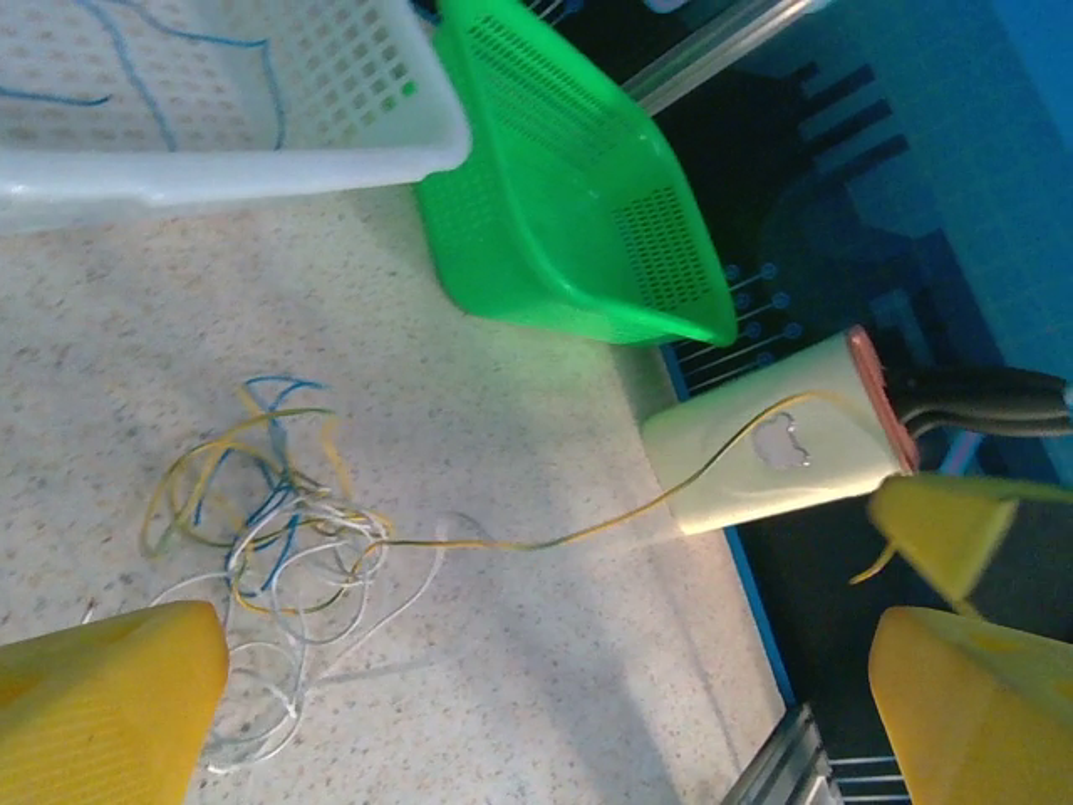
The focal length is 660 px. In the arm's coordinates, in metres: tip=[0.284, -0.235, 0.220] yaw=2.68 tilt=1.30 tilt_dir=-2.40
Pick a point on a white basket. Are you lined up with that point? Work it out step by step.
White basket: at (143, 104)
Spot straight below the gripper: (14, 765)
Gap right in the picture: about -0.069 m (measured in the arm's xy plane; from this camera angle, the point appears right of the landing spot)
Gap up in the picture: about 0.269 m
Picture right, in the arm's axes = (cos(yaw), sin(yaw)) = (cos(2.68), sin(2.68)) = (-0.895, 0.445)
Picture up, in the arm's axes = (-sin(yaw), cos(yaw)) = (-0.445, -0.895)
Move = gap right * picture right + gap up * picture up = -0.069 * (-0.895, 0.445) + 0.269 * (-0.445, -0.895) = (-0.058, -0.271) m
Goal = tip + move = (0.284, -0.235) + (-0.058, -0.271) = (0.226, -0.506) m
Length of the move = sqrt((-0.058)^2 + (-0.271)^2) = 0.277 m
Lined up (within 0.02 m)? 0.277 >= 0.02, so no
